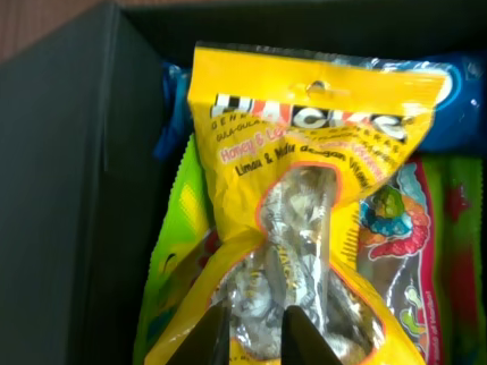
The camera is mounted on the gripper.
### Would you say the yellow packet at <311, 126> is less than 5 cm from the gripper's fingertips?
nope

